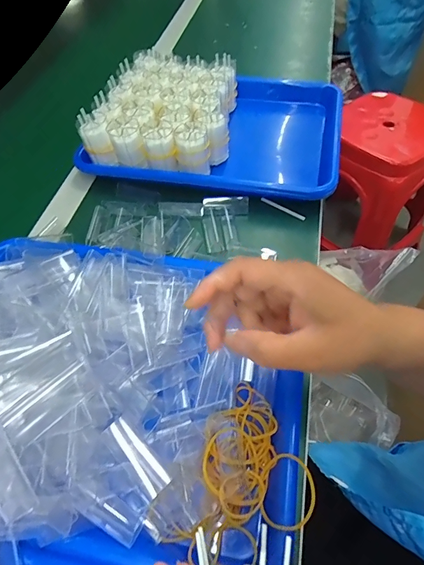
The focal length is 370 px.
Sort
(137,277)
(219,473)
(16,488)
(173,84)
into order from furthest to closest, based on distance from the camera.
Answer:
1. (173,84)
2. (137,277)
3. (219,473)
4. (16,488)

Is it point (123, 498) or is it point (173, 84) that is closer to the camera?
point (123, 498)

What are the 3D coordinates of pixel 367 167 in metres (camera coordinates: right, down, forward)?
(0.398, -0.294, 0.943)

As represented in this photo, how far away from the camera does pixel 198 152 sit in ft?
1.414

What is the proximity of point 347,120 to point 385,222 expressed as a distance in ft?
1.042

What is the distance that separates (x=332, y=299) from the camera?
220 mm

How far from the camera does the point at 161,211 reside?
0.435m

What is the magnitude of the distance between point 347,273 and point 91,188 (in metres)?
0.751

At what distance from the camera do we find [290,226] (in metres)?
0.442

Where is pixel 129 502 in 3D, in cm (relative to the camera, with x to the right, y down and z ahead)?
(-5.5, 14.7, 24.7)

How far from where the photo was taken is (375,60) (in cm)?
145.2

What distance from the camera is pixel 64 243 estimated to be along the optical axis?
379 mm

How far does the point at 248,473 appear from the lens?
10.66 inches

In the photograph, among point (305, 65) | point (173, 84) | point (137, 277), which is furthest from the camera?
point (305, 65)

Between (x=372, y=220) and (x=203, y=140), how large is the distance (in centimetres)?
77.7

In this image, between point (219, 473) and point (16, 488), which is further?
point (219, 473)

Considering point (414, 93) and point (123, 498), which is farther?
point (414, 93)

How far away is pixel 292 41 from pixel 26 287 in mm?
1128

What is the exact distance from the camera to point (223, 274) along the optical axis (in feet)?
0.735

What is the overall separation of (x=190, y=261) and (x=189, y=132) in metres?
0.165

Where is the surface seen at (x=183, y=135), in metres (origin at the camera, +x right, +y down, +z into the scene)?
(-0.033, -0.170, 0.426)

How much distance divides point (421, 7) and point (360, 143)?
75.3 centimetres

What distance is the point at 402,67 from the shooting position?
4.647 ft
